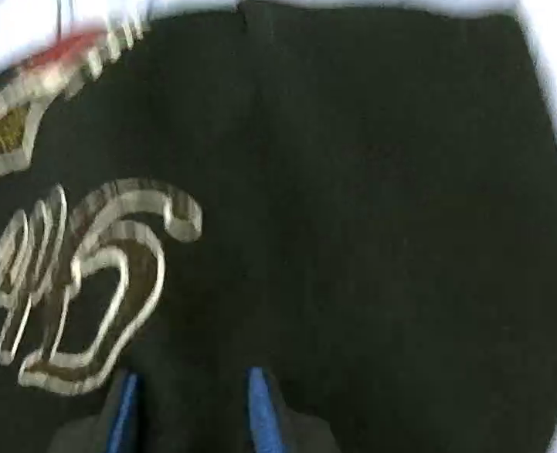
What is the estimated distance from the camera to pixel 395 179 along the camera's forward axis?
0.496 feet

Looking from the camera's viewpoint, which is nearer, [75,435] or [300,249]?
[75,435]

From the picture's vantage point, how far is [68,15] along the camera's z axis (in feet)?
1.661

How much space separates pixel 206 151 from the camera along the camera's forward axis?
0.160m

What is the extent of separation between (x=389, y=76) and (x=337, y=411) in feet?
0.409

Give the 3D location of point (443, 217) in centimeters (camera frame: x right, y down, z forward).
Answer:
(5.2, -0.3, 14.4)

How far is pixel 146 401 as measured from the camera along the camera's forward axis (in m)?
0.114

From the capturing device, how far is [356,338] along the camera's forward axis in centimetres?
12.5

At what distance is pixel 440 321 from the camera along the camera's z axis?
127mm

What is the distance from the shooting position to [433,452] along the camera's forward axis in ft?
0.350

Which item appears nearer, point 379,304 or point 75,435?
point 75,435

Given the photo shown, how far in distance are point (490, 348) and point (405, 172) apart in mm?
62

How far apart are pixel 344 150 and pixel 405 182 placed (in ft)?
0.074

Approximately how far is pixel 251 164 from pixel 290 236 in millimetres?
30

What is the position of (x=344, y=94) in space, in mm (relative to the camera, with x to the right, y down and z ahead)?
(25, -48, 169)

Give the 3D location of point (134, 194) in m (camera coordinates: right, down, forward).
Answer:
(-0.048, -0.011, 0.154)

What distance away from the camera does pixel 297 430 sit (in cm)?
9.2

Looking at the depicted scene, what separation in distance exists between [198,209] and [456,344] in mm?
88

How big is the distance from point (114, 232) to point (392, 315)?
90 millimetres

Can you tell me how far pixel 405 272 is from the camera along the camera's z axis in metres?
0.135
